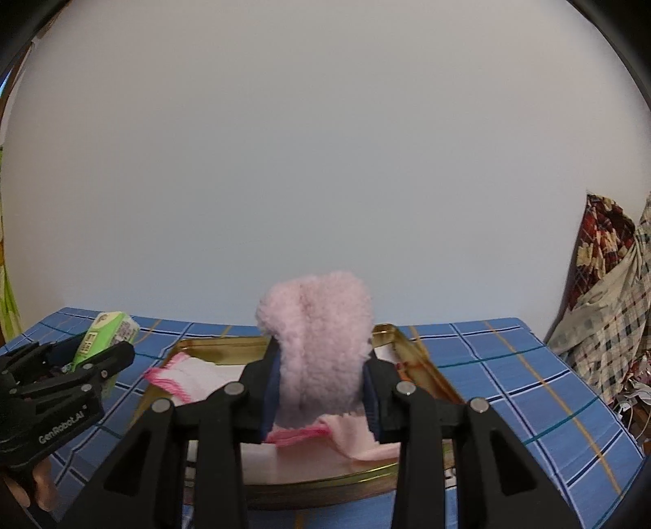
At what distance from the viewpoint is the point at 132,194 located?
14.18 inches

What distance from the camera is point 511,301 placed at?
1.291 feet

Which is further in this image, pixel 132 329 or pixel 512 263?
pixel 512 263

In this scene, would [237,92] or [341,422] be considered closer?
[341,422]

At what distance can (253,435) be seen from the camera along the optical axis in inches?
2.52

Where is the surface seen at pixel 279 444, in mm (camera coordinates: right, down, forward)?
(-33, 139, 171)

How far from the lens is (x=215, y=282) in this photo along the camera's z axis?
1.317 ft

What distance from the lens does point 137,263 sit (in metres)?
0.398

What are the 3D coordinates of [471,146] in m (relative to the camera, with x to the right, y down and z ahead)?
(0.249, -0.214, 0.310)

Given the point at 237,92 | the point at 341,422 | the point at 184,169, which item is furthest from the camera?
the point at 184,169

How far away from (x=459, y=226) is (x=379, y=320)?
210mm

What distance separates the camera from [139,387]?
0.791ft

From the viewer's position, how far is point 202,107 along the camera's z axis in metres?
0.311

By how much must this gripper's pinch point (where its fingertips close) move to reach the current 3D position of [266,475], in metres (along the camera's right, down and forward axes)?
(-0.042, 0.118, 0.016)

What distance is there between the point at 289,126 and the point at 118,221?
0.384 metres

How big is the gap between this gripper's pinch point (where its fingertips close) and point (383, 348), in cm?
21.2

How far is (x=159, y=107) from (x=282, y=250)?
0.370 meters

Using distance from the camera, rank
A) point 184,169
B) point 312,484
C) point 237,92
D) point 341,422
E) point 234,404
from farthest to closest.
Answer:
point 184,169
point 237,92
point 341,422
point 312,484
point 234,404

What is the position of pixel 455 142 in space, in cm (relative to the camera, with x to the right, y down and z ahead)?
(21.8, -21.5, 31.1)

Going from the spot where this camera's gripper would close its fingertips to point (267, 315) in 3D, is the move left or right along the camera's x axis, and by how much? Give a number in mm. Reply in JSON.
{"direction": "left", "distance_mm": 25}

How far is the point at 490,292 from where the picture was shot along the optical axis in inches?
15.30

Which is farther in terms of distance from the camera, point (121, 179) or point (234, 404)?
point (121, 179)

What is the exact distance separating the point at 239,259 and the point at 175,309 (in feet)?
0.572

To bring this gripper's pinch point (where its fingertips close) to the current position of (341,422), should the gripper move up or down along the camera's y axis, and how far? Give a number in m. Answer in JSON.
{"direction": "down", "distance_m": 0.084}

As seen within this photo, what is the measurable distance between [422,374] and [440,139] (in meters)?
0.338

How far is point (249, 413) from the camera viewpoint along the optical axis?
0.227 ft

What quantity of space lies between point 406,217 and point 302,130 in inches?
8.07
